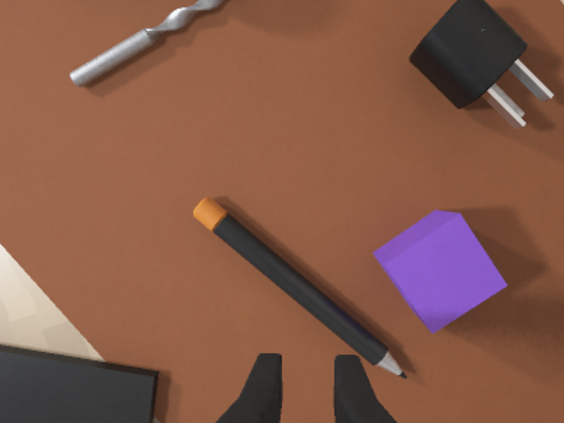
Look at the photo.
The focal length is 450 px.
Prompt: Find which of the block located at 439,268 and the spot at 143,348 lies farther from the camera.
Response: spot at 143,348

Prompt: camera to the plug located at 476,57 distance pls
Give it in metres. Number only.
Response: 0.154

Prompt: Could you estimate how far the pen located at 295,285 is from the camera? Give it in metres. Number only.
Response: 0.178

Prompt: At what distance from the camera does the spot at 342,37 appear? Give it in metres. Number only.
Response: 0.184

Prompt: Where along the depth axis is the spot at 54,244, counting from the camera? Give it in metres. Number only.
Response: 0.195

